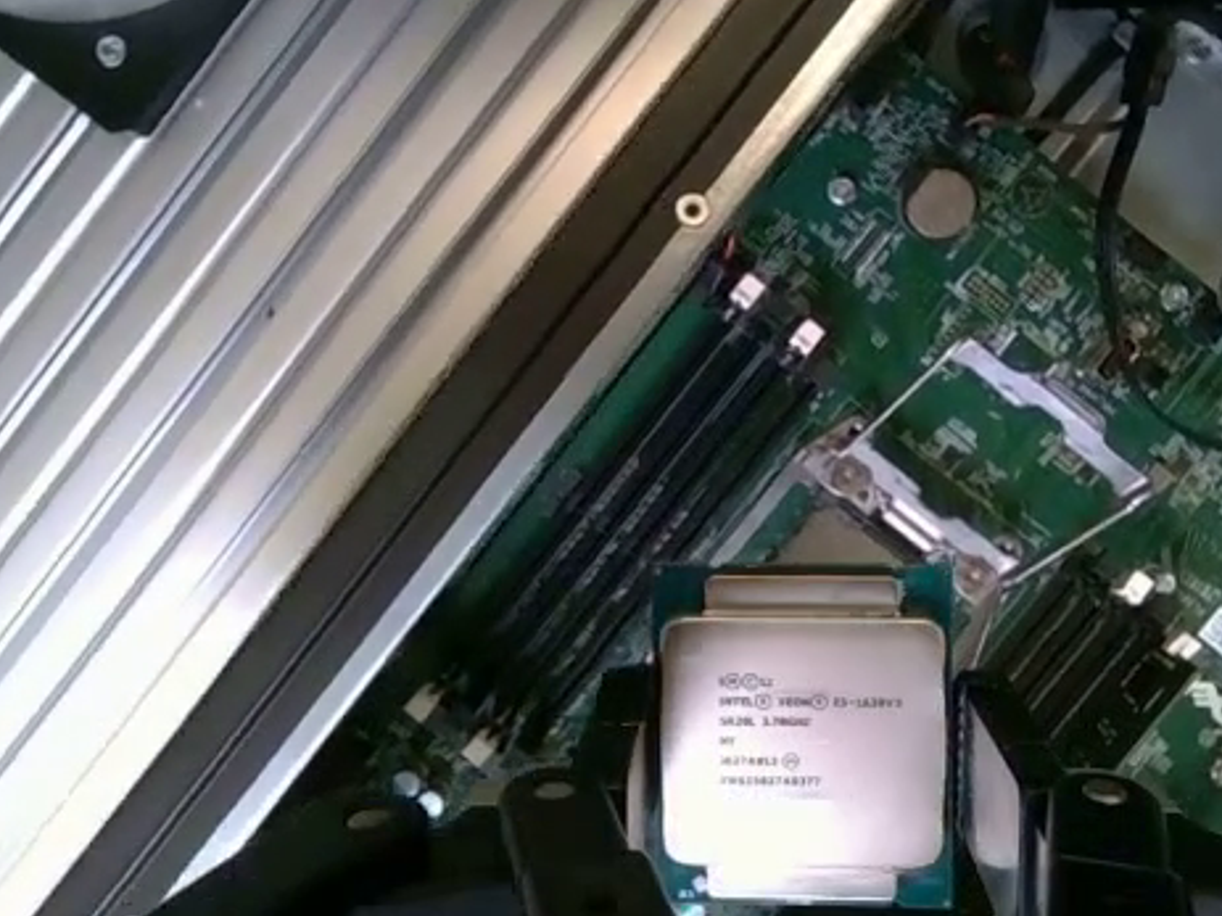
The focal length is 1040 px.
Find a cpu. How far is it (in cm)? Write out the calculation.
Location: (803, 735)
Edges: (799, 566), (799, 904)
Apparent size = 904 - 566 = 338 px
Actual size ≈ 4.5 cm
Distance = focal length * actual size / apparent size = 1040 * 4.5 / 338 = 13.8 cm
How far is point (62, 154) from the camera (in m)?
0.326
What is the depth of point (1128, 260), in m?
0.297
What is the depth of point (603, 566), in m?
0.302
